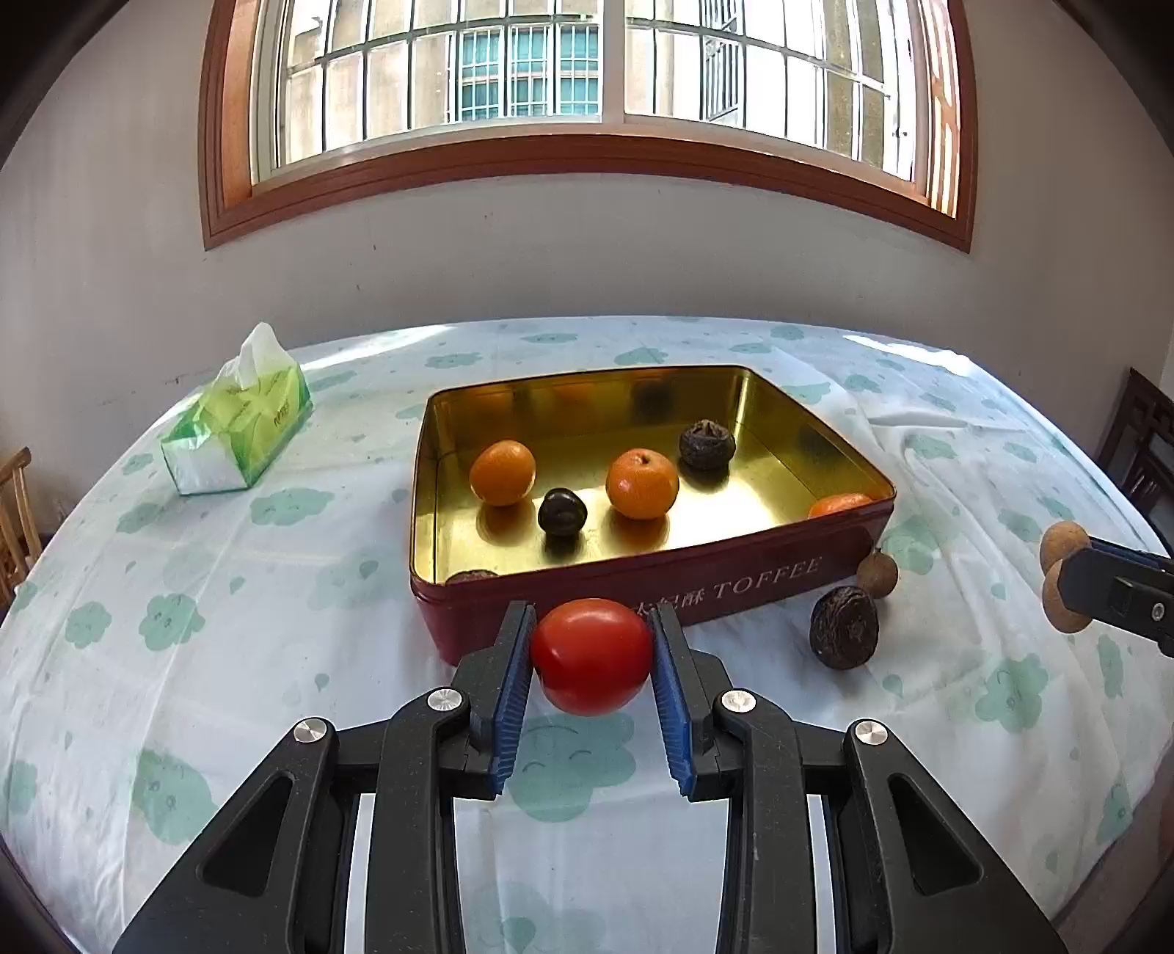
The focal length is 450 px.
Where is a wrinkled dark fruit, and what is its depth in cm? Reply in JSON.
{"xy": [845, 627], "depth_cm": 16.2}
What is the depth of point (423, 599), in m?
0.151
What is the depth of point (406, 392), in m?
0.401
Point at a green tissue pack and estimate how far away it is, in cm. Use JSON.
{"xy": [242, 419], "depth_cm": 26.7}
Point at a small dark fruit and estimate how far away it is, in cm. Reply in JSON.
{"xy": [560, 514], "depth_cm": 23.0}
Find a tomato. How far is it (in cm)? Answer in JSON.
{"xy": [588, 647], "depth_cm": 10.0}
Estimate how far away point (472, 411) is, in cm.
29.2
